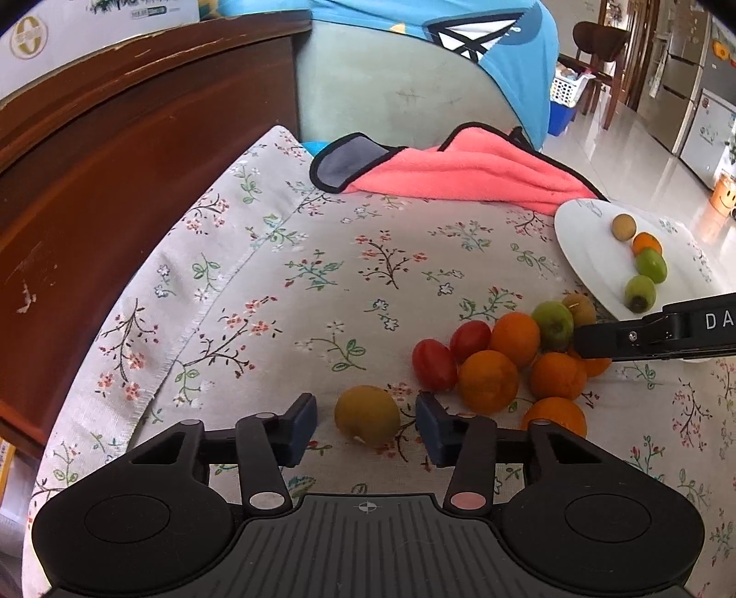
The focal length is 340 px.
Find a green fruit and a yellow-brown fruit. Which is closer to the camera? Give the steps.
Green fruit: pixel (554, 324), depth: about 17.4 cm
Yellow-brown fruit: pixel (367, 414), depth: about 14.7 cm
Comparison: 14.7 < 17.4
Answer: yellow-brown fruit
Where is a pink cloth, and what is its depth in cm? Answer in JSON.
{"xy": [460, 173], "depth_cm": 29.3}
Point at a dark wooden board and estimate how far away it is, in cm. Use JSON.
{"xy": [115, 184], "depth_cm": 15.8}
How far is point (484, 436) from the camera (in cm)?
8.6
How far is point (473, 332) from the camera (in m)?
0.179
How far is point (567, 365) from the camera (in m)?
0.156
